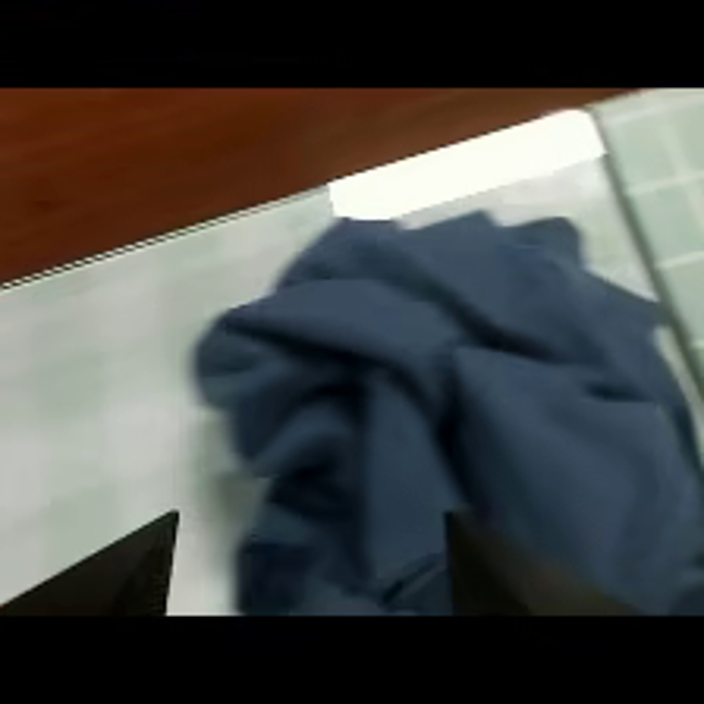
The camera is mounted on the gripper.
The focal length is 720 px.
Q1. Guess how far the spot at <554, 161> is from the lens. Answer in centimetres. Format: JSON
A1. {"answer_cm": 42.8}

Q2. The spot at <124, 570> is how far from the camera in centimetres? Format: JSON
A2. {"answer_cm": 15.1}

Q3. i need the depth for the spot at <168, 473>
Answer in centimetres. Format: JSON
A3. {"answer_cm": 38.7}

